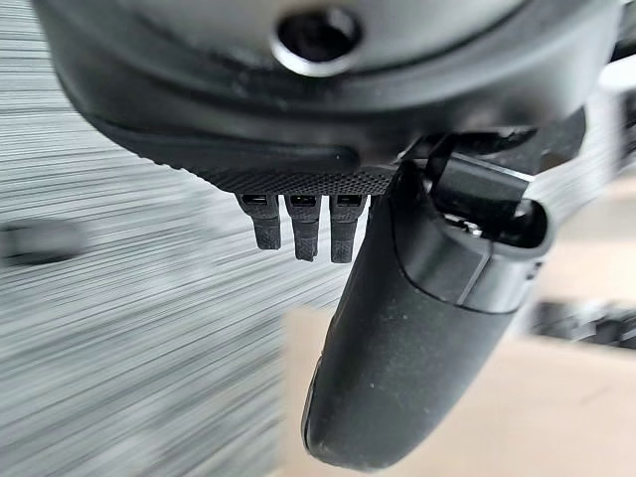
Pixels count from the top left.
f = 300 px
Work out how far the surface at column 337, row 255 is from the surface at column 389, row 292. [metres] 0.114
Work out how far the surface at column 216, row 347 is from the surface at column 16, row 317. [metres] 0.322
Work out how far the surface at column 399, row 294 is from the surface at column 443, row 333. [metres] 0.012
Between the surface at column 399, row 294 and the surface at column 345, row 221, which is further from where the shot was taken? surface at column 345, row 221
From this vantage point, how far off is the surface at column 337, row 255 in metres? 0.177
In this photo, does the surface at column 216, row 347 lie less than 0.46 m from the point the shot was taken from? No
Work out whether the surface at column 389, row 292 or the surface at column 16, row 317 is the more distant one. surface at column 16, row 317
